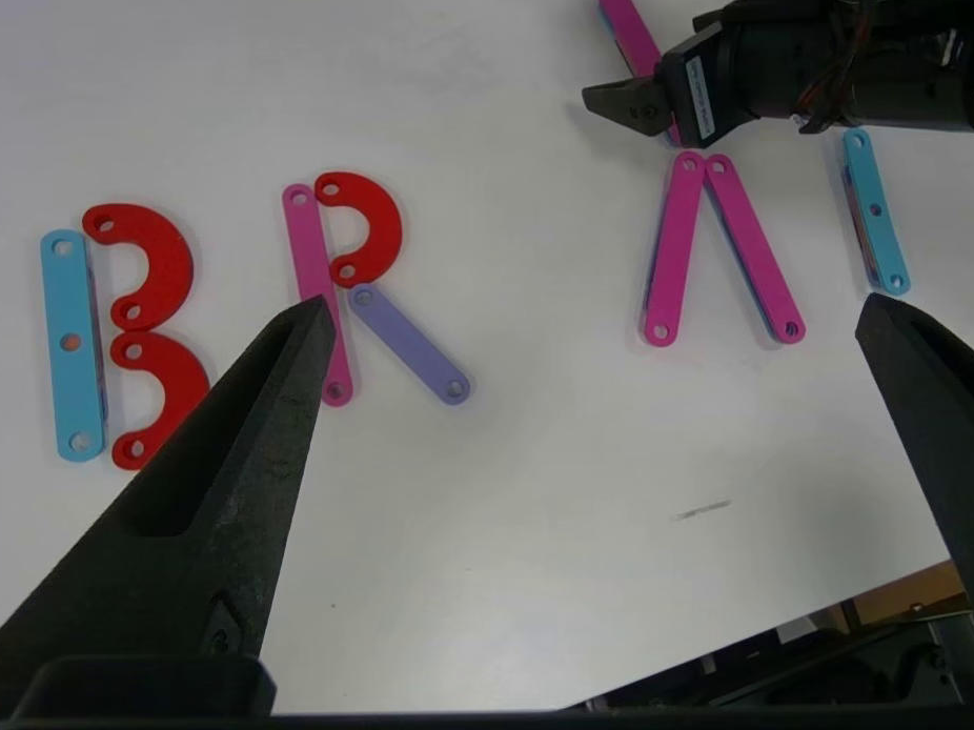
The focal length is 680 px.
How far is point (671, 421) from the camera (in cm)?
40.2
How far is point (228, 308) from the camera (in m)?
0.368
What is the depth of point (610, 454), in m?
0.390
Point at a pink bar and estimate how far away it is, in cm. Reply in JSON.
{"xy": [298, 197], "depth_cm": 38.9}
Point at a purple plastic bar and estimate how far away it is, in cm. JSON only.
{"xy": [391, 326], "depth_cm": 37.7}
